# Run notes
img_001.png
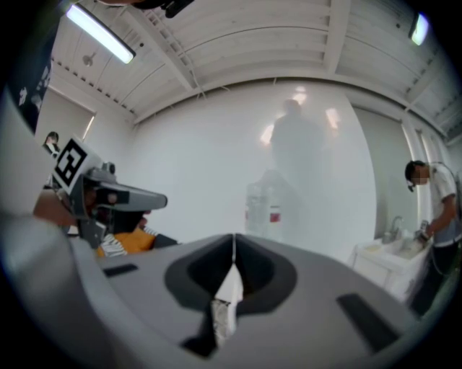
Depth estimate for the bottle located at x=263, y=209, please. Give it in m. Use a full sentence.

From the viewpoint of this photo, the bottle located at x=263, y=209 is 0.64 m away.

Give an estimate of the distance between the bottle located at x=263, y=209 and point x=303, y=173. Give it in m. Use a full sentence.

Measured point to point, the bottle located at x=263, y=209 and point x=303, y=173 are 0.51 m apart.

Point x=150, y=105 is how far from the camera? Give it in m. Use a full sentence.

Measured from the camera, point x=150, y=105 is 1.75 m away.

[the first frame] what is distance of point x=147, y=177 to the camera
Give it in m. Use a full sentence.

The distance between the camera and point x=147, y=177 comes out to 1.48 m.

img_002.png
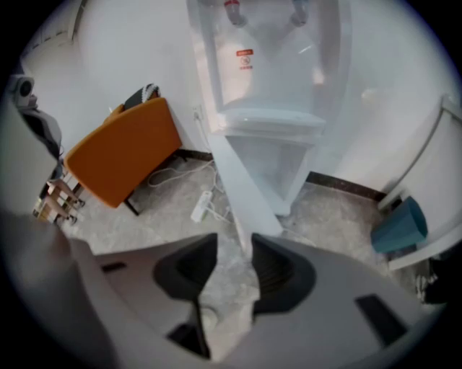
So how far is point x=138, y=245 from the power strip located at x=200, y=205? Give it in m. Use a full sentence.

The vector from point x=138, y=245 to the power strip located at x=200, y=205 has a length of 0.45 m.

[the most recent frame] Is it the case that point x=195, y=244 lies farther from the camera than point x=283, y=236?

no

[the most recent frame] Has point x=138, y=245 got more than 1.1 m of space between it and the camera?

no

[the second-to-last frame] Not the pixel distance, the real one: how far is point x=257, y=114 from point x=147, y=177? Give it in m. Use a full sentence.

Point x=147, y=177 lies at a distance from point x=257, y=114 of about 1.81 m.

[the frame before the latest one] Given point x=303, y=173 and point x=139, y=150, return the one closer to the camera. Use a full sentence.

Between point x=139, y=150 and point x=303, y=173, the nearer to the camera turns out to be point x=303, y=173.

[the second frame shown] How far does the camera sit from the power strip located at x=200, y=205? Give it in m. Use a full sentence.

The power strip located at x=200, y=205 lies at roughly 0.57 m from the camera.

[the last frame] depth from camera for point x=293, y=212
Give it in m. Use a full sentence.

Relative to the camera, point x=293, y=212 sits at a depth of 0.52 m.

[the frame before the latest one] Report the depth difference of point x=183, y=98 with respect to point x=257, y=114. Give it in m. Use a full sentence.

The front-to-back separation from point x=257, y=114 back to point x=183, y=98 is 0.41 m.

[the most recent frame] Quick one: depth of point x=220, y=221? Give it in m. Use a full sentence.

The camera sees point x=220, y=221 at a depth of 0.53 m.

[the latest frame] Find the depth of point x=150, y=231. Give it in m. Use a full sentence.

Point x=150, y=231 is at a depth of 0.51 m.

